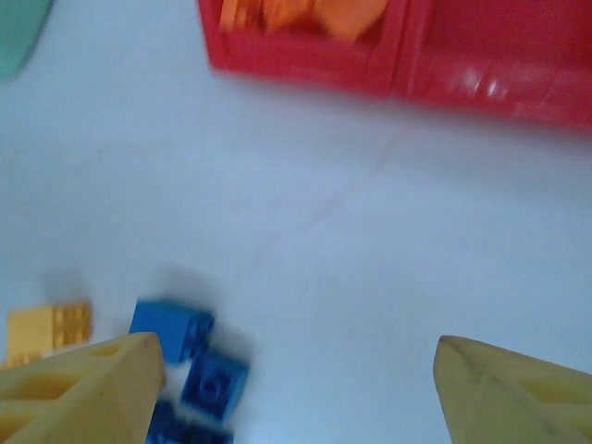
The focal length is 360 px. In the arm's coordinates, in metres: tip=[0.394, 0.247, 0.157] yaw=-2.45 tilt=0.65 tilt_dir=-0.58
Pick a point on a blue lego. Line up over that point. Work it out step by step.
Blue lego: at (167, 429)
Spot straight below the gripper: (346, 307)
Gap right in the image ≈ -0.111 m
Gap up in the image ≈ -0.077 m
Image right, in the arm's axes = (cos(yaw), sin(yaw)) = (cos(-2.45), sin(-2.45)) = (-0.770, -0.638)
Image up, in the arm's axes = (-sin(yaw), cos(yaw)) = (0.638, -0.770)
Move = gap right × image right + gap up × image up = -0.111 × (-0.770, -0.638) + (-0.077) × (0.638, -0.770) = (0.036, 0.130) m
New position = tip + move = (0.394, 0.247) + (0.036, 0.130) = (0.430, 0.377) m
Distance to move = √(0.036² + 0.130²) = 0.135 m
Lined up before moving (within 0.02 m)? 0.135 ≥ 0.02, so no
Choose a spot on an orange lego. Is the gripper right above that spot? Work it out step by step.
Orange lego: at (43, 328)
Spot straight below the gripper: (346, 307)
Gap right in the image ≈ -0.201 m
Gap up in the image ≈ -0.018 m
Image right, in the arm's axes = (cos(yaw), sin(yaw)) = (cos(-2.45), sin(-2.45)) = (-0.770, -0.638)
Image up, in the arm's axes = (-sin(yaw), cos(yaw)) = (0.638, -0.770)
Move = gap right × image right + gap up × image up = -0.201 × (-0.770, -0.638) + (-0.018) × (0.638, -0.770) = (0.143, 0.142) m
New position = tip + move = (0.394, 0.247) + (0.143, 0.142) = (0.537, 0.389) m
Distance to move = √(0.143² + 0.142²) = 0.202 m
Lined up (within 0.02 m)? 0.202 ≥ 0.02, so no
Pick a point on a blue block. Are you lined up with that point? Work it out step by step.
Blue block: at (181, 327)
Spot straight below the gripper: (346, 307)
Gap right in the image ≈ -0.096 m
Gap up in the image ≈ -0.013 m
Image right, in the arm's axes = (cos(yaw), sin(yaw)) = (cos(-2.45), sin(-2.45)) = (-0.770, -0.638)
Image up, in the arm's axes = (-sin(yaw), cos(yaw)) = (0.638, -0.770)
Move = gap right × image right + gap up × image up = -0.096 × (-0.770, -0.638) + (-0.013) × (0.638, -0.770) = (0.066, 0.071) m
New position = tip + move = (0.394, 0.247) + (0.066, 0.071) = (0.460, 0.318) m
Distance to move = √(0.066² + 0.071²) = 0.097 m
Lined up (within 0.02 m)? 0.097 ≥ 0.02, so no
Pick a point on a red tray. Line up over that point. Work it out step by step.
Red tray: at (527, 36)
Spot straight below the gripper: (346, 307)
Gap right in the image ≈ 0.113 m
Gap up in the image ≈ 0.163 m
Image right, in the arm's axes = (cos(yaw), sin(yaw)) = (cos(-2.45), sin(-2.45)) = (-0.770, -0.638)
Image up, in the arm's axes = (-sin(yaw), cos(yaw)) = (0.638, -0.770)
Move = gap right × image right + gap up × image up = 0.113 × (-0.770, -0.638) + 0.163 × (0.638, -0.770) = (0.017, -0.198) m
New position = tip + move = (0.394, 0.247) + (0.017, -0.198) = (0.411, 0.049) m
Distance to move = √(0.017² + (-0.198)²) = 0.199 m
Lined up before moving (within 0.02 m)? 0.199 ≥ 0.02, so no
